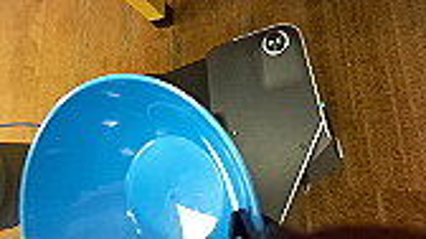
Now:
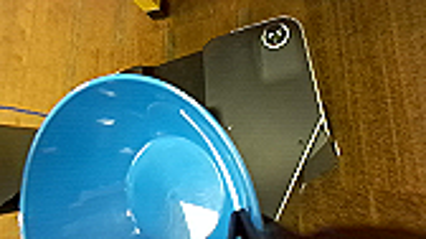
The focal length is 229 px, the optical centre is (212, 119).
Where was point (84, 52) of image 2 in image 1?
[94, 61]
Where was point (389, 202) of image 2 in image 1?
[397, 200]
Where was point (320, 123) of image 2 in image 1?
[322, 125]
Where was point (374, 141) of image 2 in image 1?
[379, 140]
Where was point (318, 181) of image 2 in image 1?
[324, 181]
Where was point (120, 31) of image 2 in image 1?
[127, 40]
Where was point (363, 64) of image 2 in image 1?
[366, 65]
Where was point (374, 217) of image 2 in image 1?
[381, 216]
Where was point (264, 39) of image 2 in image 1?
[265, 46]
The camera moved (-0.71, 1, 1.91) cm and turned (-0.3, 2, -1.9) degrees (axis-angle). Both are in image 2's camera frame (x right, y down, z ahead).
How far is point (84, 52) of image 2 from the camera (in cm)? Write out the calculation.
Match in image 1: (94, 61)
Lens distortion: small
With the camera's turn undone = (94, 61) rotated by (0.3, -2, 1.9) degrees = (86, 55)
Shift in y = 55 - 52 = 3 px, too small to triangulate
Estimated depth: about 115.9 cm
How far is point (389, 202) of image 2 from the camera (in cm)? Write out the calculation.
Match in image 1: (397, 200)
Lens distortion: small
With the camera's turn undone = (397, 200) rotated by (0.3, -2, 1.9) degrees = (381, 202)
Shift in x = 381 - 389 = -8 px, too small to triangulate
Estimated depth: about 58.7 cm
